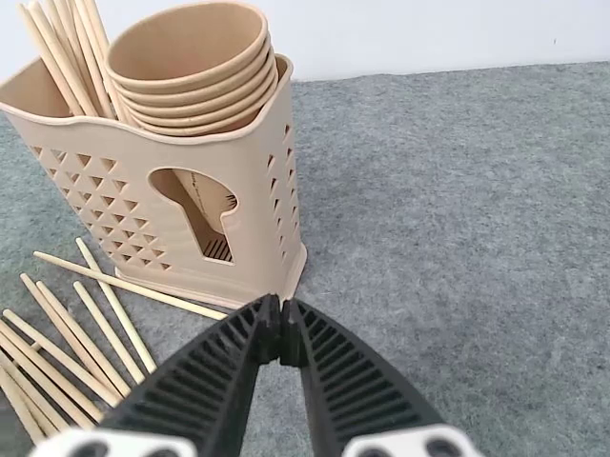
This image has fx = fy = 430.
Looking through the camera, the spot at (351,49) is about 0.495 metres away.
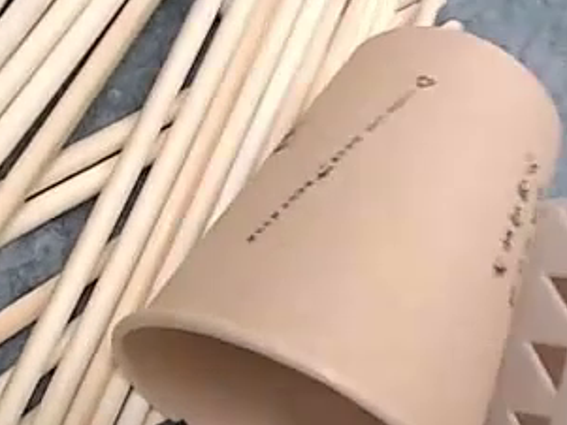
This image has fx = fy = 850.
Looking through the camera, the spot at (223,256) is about 0.147 metres away.
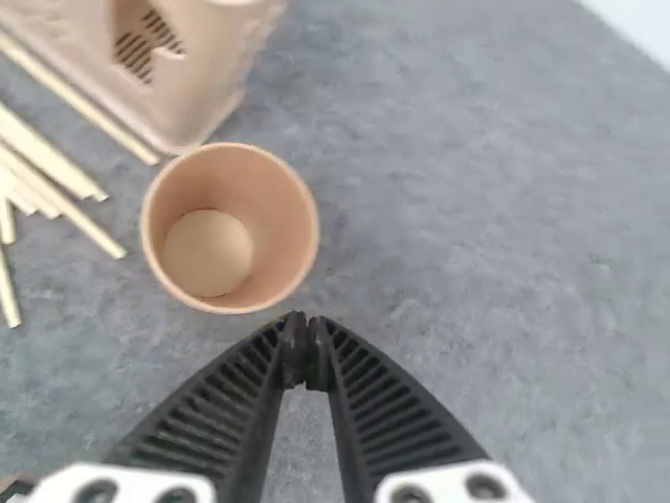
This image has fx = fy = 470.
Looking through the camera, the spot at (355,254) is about 0.337 metres away.
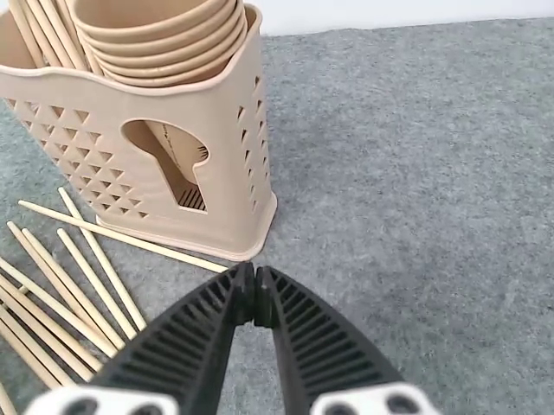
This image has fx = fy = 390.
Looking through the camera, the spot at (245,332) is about 0.264 metres away.
